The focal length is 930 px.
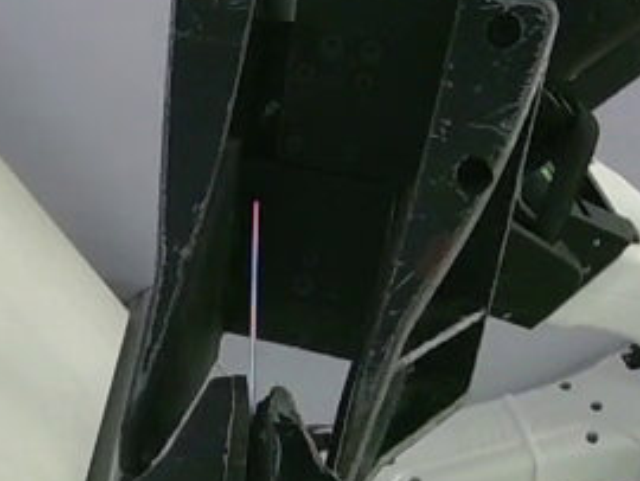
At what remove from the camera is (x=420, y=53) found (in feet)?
0.737

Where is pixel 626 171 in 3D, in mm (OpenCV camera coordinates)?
(249, -55, 785)

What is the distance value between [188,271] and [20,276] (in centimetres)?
47.8

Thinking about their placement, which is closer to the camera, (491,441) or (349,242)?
(349,242)

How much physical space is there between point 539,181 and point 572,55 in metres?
0.055

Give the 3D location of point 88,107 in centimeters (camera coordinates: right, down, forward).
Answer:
(-18.6, -10.6, 73.7)

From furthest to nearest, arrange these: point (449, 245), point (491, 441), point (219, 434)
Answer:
1. point (491, 441)
2. point (449, 245)
3. point (219, 434)

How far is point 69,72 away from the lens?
722 millimetres

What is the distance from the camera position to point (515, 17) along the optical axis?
211 mm

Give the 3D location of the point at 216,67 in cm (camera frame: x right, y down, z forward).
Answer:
(-2.4, -4.0, 21.7)

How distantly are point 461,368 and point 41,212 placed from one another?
0.540 metres

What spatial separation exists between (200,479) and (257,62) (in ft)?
0.479

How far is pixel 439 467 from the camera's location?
0.524 m

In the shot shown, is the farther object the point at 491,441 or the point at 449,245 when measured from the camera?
the point at 491,441

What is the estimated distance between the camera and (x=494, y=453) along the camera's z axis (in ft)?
1.731

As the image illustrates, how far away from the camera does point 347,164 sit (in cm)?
23.5

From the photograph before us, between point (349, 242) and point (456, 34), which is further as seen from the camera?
point (349, 242)

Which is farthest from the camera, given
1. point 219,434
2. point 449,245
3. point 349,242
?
point 349,242

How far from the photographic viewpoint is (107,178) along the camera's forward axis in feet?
2.517

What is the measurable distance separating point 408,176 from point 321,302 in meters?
0.042

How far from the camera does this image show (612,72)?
0.314 m

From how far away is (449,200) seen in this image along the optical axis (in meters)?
0.204

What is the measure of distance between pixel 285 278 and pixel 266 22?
66 millimetres
